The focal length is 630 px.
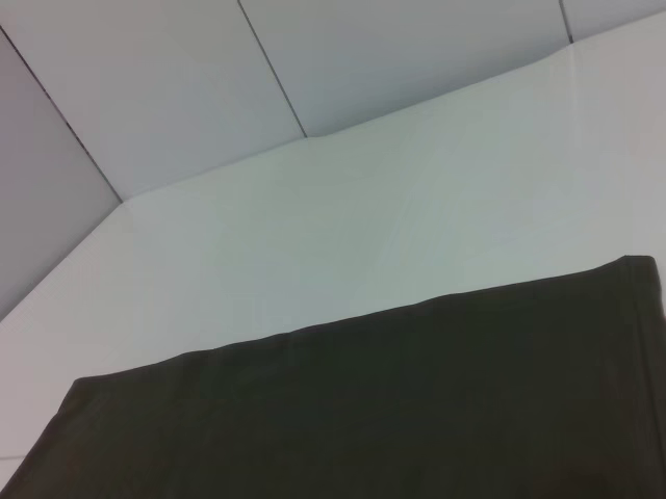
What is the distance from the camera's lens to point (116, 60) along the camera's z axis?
981 millimetres

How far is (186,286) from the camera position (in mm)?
705

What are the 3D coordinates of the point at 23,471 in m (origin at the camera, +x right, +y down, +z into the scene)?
(-0.264, 0.185, 0.533)

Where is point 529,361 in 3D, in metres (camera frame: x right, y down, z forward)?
(0.113, 0.065, 0.377)

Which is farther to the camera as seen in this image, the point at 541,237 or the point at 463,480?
the point at 541,237

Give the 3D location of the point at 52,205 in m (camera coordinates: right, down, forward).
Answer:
(-0.463, -0.075, 1.029)

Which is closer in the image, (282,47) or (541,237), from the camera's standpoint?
(541,237)

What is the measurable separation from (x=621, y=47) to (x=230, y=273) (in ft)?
1.66

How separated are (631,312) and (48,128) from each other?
0.96 metres

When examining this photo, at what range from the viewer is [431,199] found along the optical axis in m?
0.61

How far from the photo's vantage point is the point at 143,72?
980mm

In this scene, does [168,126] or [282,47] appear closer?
[282,47]

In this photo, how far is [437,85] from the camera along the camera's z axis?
857 mm

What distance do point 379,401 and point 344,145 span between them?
0.52 meters

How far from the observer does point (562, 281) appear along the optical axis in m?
0.42

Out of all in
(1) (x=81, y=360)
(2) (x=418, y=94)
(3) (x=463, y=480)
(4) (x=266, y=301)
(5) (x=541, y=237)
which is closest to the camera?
(3) (x=463, y=480)

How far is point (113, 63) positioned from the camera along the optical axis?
98.4 centimetres

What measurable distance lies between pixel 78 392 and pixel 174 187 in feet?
1.74

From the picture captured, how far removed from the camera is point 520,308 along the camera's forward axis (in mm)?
420

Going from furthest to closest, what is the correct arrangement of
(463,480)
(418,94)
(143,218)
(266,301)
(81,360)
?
1. (143,218)
2. (418,94)
3. (81,360)
4. (266,301)
5. (463,480)

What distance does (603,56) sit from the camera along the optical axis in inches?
28.31

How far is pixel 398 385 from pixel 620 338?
13.7cm

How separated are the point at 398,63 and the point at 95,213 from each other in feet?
1.93
